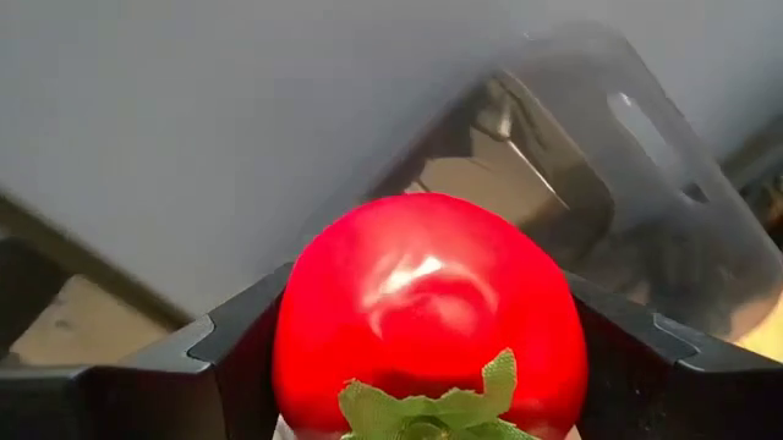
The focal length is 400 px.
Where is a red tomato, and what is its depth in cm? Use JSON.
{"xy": [428, 307], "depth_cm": 6.3}
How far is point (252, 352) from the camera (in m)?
0.071
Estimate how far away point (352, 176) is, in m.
0.199
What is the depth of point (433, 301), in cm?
6.4
